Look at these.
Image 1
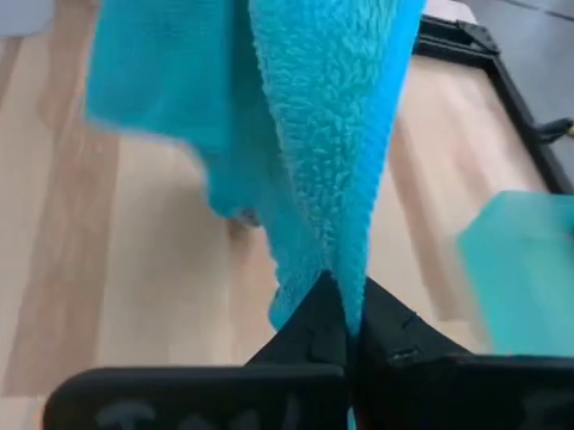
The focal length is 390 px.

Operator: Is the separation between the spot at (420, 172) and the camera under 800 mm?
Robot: Yes
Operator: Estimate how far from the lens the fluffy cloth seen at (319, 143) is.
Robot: About 104 mm
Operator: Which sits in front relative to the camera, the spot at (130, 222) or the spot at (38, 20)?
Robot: The spot at (130, 222)
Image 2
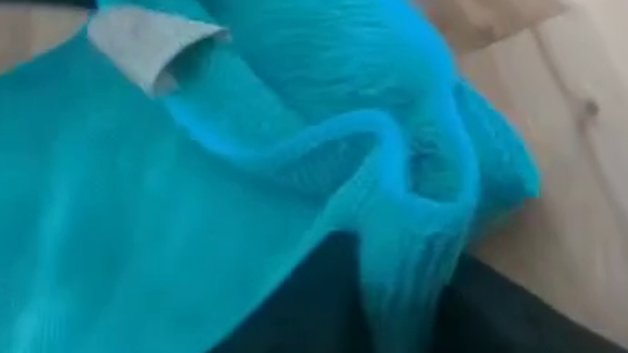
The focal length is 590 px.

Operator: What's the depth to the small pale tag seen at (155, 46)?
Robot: About 131 mm
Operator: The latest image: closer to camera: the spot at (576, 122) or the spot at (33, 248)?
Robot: The spot at (576, 122)
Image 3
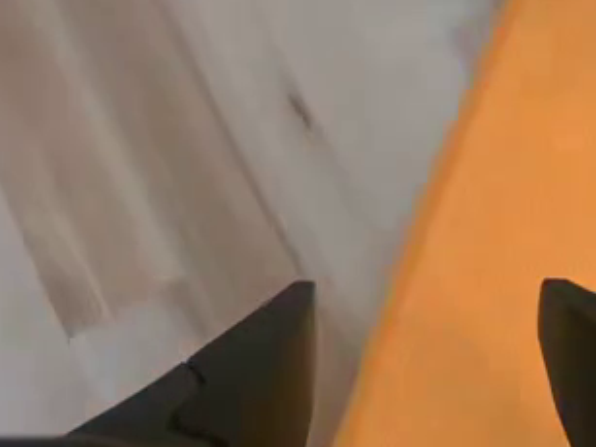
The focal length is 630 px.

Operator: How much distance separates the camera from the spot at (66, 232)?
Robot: About 216 mm
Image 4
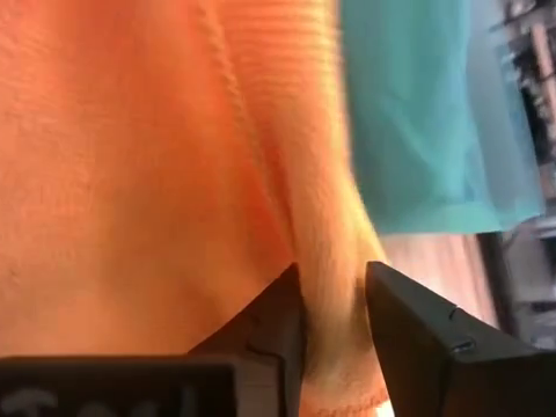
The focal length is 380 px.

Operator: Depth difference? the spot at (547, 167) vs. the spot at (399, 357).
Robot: About 2405 mm
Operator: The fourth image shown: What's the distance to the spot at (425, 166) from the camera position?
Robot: About 183 mm
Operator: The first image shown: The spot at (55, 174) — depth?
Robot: About 299 mm
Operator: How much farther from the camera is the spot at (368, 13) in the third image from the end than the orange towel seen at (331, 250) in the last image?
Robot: 32 mm
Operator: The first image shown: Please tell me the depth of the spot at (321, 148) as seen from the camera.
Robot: About 104 mm
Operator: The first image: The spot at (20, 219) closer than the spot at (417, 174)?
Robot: Yes
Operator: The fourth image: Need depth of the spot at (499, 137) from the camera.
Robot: About 315 mm
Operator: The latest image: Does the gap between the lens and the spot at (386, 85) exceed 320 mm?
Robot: No
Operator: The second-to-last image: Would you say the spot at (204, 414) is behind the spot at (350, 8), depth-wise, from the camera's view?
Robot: No
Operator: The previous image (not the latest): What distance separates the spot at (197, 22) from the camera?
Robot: About 212 mm
